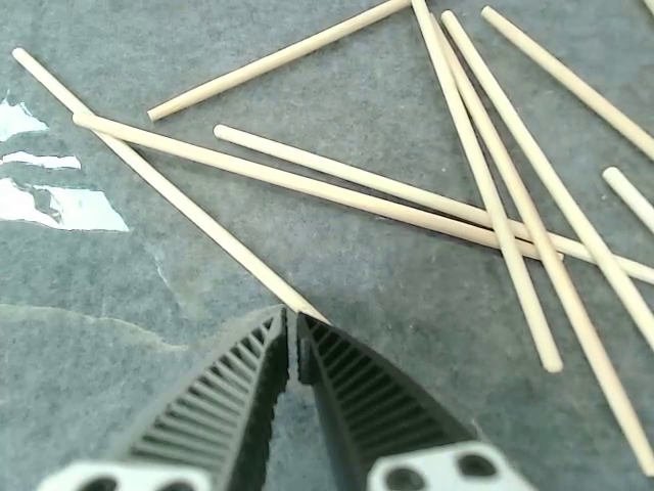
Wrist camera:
Quick one: depth of the long chopstick at x=184, y=205? Answer in a sentence.
From the lens, the long chopstick at x=184, y=205 is about 17.5 cm away.

How far off is the scrap at x=90, y=211 from whoever took this picture? Answer in a sentence.
In this image, the depth of the scrap at x=90, y=211 is roughly 17.6 cm.

How far back from the lens is the point at x=345, y=421? Answer in a sentence.
The range from the camera to the point at x=345, y=421 is 8.5 cm.

Where along the depth axis is the point at x=17, y=175, counting from the camera? Answer in a sentence.
The camera is separated from the point at x=17, y=175 by 18.2 cm.

At what distance from the camera does the point at x=452, y=398 appear? Answer in a sentence.
Relative to the camera, the point at x=452, y=398 sits at a depth of 15.3 cm.

Could you estimate how far the point at x=292, y=273 is from the camera? Answer in a sentence.
The camera is separated from the point at x=292, y=273 by 16.8 cm.

Estimate, in the real 3D scene, the distance from the point at x=292, y=273 to the long chopstick at x=184, y=205. Answer in a sentence.
The Euclidean distance from the point at x=292, y=273 to the long chopstick at x=184, y=205 measures 4.9 cm.

What's the depth of the point at x=113, y=372 in this frame? Answer in a sentence.
From where the picture was taken, the point at x=113, y=372 is about 15.5 cm away.

